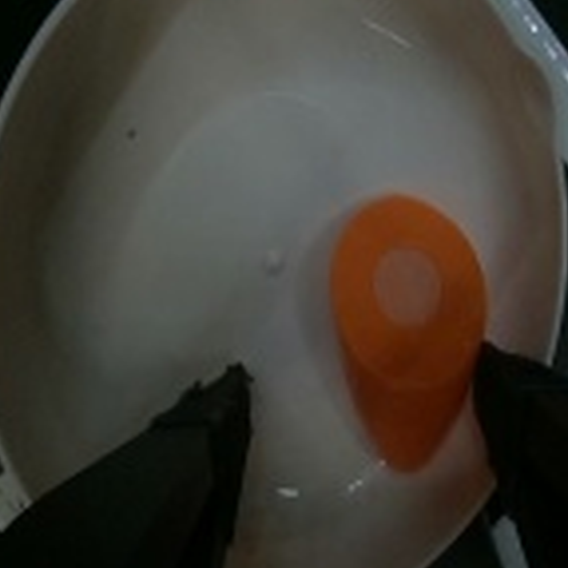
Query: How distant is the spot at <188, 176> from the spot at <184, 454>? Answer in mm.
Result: 65 mm
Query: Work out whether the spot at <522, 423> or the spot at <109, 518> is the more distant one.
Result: The spot at <522, 423>
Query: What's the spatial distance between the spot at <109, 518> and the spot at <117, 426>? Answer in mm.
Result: 66 mm
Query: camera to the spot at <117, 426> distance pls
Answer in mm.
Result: 149 mm
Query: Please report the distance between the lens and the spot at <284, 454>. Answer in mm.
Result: 158 mm
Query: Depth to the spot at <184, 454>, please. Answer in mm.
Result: 103 mm
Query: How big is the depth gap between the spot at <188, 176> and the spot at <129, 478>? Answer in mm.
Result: 58 mm
